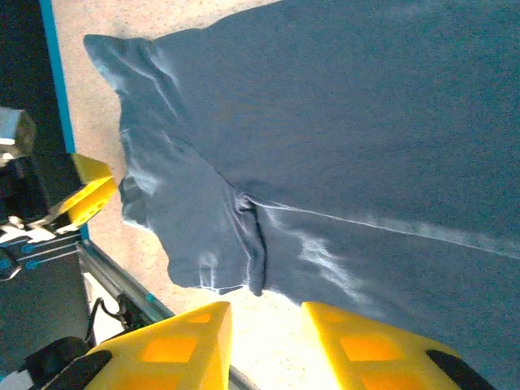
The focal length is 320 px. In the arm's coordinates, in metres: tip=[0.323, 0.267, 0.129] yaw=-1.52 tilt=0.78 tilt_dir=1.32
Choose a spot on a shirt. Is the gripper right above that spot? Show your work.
Shirt: at (366, 122)
Where the gripper would land: (410, 221)
Offset right in the image ~ -0.029 m
Offset up in the image ~ 0.053 m
Image right, in the arm's axes = (cos(yaw), sin(yaw)) = (cos(-1.52), sin(-1.52)) = (0.051, -0.999)
Image up, in the arm's axes = (-sin(yaw), cos(yaw)) = (0.999, 0.051)
Move = offset right * image right + offset up * image up = -0.029 * (0.051, -0.999) + 0.053 * (0.999, 0.051) = (0.051, 0.032) m
Goal = tip + move = (0.323, 0.267) + (0.051, 0.032) = (0.374, 0.299) m
Length of the move = sqrt(0.051**2 + 0.032**2) = 0.060 m
Lined up (within 0.02 m)? 0.060 >= 0.02, so no
